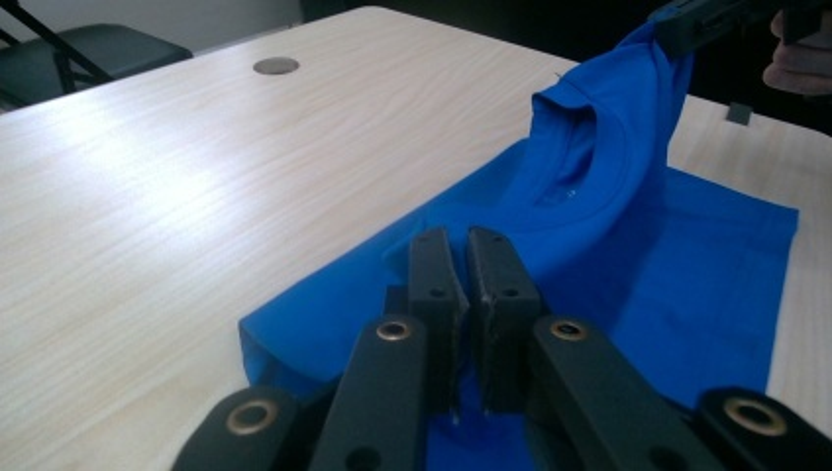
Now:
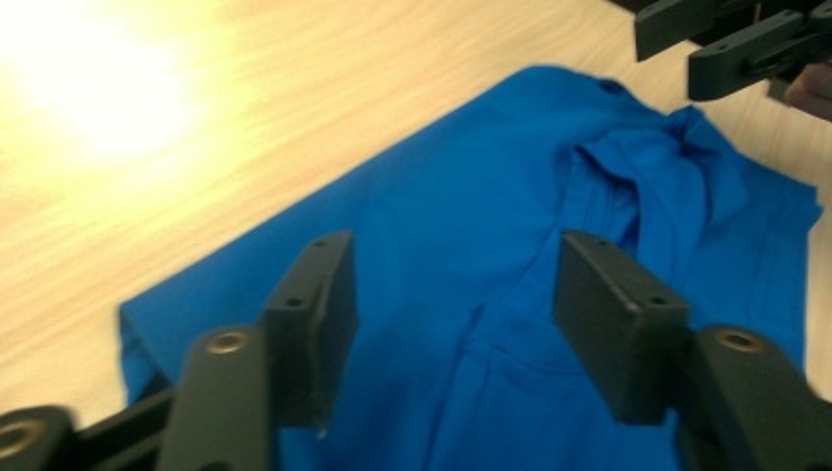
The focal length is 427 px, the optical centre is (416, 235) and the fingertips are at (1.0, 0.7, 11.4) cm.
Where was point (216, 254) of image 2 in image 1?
[308, 279]
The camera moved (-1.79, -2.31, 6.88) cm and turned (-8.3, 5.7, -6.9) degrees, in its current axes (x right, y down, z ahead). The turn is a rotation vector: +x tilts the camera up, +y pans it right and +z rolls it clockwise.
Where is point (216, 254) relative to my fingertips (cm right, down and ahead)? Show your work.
Match in image 1: (308, 279)
Lens distortion: small
With the camera's turn undone = (308, 279) rotated by (8.3, -5.7, 6.9) degrees = (261, 201)
Parallax in y = 201 - 254 = -53 px
Pixels from centre = 201 - 235 = -34 px
Depth = (focal length * move down - pixels from centre * move ahead) / parallax = (427 * (-2.31) - (-34) * 6.88) / (-53) = (-986.37 - (-233.92)) / (-53) = -752.45 / (-53) = 14.2 cm
Right of the camera = (x - centre x) * depth / focal length = (216 - 416) * 14.2 / 427 = -6.7 cm
Down from the camera = (y - centre y) * depth / focal length = (254 - 235) * 14.2 / 427 = 0.6 cm
From the fingertips = (right, down, depth) - fingertips = (-6.7, 0.6, 14.2) - (1.0, 0.7, 11.4) = (-7.7, -0.1, 2.8) cm
Between the fingers? no
